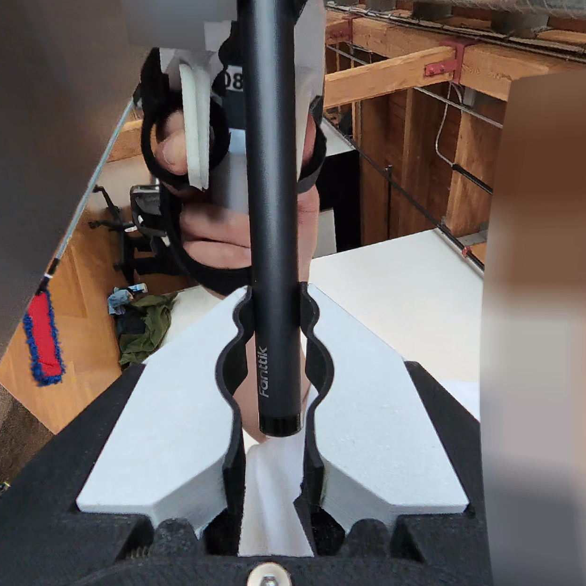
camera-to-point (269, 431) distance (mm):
140
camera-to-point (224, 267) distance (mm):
215
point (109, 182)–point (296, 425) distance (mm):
3998
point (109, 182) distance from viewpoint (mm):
3588
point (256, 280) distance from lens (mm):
134
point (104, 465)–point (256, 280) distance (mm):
79
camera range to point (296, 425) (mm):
140
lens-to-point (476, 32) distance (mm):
2731
